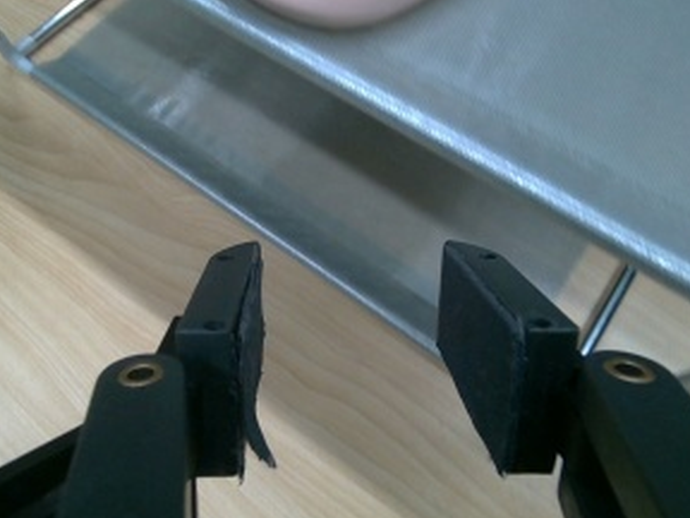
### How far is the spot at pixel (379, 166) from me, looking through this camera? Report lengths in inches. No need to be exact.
roughly 15in

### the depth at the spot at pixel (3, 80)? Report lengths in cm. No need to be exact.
roughly 40cm

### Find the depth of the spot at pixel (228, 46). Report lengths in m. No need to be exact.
roughly 0.41m

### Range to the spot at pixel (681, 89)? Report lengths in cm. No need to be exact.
roughly 17cm

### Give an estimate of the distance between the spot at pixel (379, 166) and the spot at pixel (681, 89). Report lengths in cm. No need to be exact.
roughly 22cm

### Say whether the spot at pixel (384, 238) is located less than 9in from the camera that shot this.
nope

